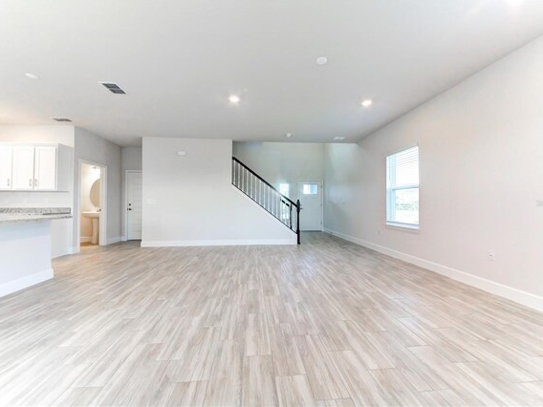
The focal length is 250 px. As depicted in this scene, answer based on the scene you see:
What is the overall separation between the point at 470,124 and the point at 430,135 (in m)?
0.73

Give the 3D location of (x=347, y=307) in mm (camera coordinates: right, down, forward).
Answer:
(804, 1106, 2643)

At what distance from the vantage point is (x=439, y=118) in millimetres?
3980

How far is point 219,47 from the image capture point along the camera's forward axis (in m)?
2.69

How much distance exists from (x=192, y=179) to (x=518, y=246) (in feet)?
20.5

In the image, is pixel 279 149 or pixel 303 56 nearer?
pixel 303 56

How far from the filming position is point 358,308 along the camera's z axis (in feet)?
8.60

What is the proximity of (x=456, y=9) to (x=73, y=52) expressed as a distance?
12.8 feet

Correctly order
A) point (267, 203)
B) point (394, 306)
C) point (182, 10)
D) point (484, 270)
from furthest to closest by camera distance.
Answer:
point (267, 203), point (484, 270), point (394, 306), point (182, 10)

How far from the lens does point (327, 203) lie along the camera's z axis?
30.5ft

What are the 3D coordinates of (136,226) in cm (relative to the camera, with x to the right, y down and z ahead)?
(-421, 73, 751)

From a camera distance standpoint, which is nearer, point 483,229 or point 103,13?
point 103,13

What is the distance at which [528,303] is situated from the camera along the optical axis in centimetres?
272

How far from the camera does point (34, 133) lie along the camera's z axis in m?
5.25

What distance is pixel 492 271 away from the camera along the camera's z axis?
3131 millimetres

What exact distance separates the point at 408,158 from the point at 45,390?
18.4 feet

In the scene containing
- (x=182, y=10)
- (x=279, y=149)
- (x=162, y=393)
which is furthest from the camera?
(x=279, y=149)

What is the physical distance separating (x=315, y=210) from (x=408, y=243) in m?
5.06

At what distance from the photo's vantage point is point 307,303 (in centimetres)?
274

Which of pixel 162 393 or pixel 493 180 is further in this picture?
pixel 493 180

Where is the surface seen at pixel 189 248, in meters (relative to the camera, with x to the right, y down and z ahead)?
(-2.07, 1.14, 6.13)

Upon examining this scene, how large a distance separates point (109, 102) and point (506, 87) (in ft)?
18.6

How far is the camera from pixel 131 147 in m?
7.41
